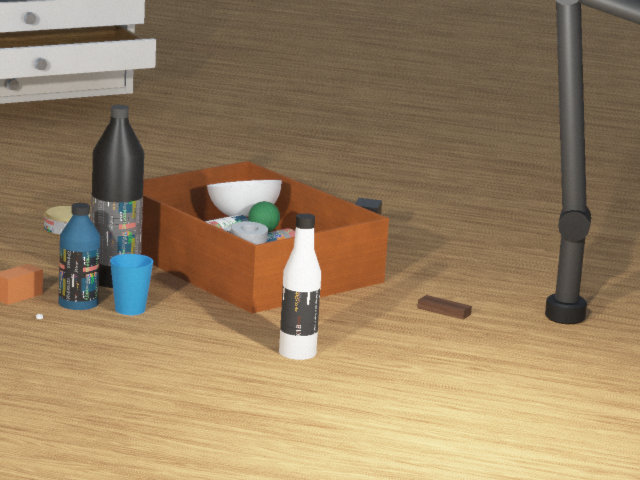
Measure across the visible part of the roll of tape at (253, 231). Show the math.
Physical size ≈ 6.6 cm
Edge pixels: (232, 225), (266, 236)
Size in the image = √((266 − 232)² + (236 − 225)²) = 36 px
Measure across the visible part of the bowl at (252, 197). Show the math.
Physical size ≈ 11.8 cm
Edge pixels: (212, 200), (277, 196)
Size in the image = √((277 − 212)² + (200 − 196)²) = 65 px
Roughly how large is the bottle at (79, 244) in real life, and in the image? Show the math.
Physical size ≈ 17.9 cm
Edge pixels: (79, 203), (79, 309)
Size in the image = 309 − 203 = 106 px
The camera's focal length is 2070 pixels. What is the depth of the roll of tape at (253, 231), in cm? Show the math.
Depth = focal length × physical size ÷ size in the image = 2070 × 6.6 ÷ 36 = 379.5 cm
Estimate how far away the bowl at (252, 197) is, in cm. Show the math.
Depth = focal length × physical size ÷ size in the image = 2070 × 11.8 ÷ 65 = 375.8 cm
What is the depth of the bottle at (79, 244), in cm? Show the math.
Depth = focal length × physical size ÷ size in the image = 2070 × 17.9 ÷ 106 = 349.6 cm
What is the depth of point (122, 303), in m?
3.449
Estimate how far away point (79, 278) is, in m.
3.447
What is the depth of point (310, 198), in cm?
379.6
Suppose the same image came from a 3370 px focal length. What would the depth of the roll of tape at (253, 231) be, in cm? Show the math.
Depth = focal length × physical size ÷ size in the image = 3370 × 6.6 ÷ 36 = 617.8 cm
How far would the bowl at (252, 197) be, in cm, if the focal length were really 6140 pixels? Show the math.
Depth = focal length × physical size ÷ size in the image = 6140 × 11.8 ÷ 65 = 1114.6 cm
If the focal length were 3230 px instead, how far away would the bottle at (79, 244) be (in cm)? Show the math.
Depth = focal length × physical size ÷ size in the image = 3230 × 17.9 ÷ 106 = 545.4 cm
